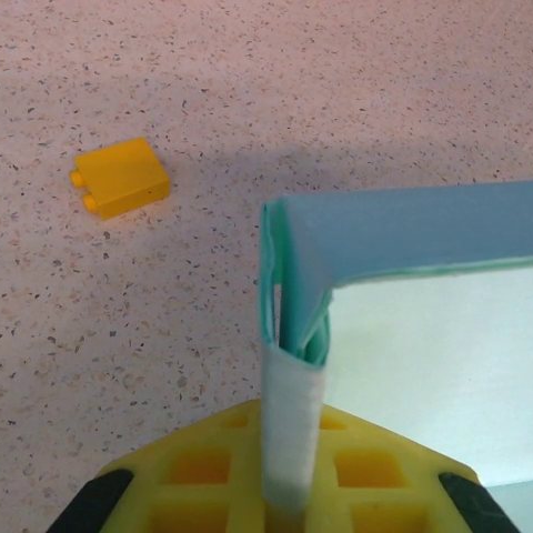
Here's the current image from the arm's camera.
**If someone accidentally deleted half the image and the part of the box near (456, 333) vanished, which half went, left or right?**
right

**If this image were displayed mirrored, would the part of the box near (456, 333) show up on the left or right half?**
left

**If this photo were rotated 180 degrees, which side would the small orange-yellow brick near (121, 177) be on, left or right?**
right

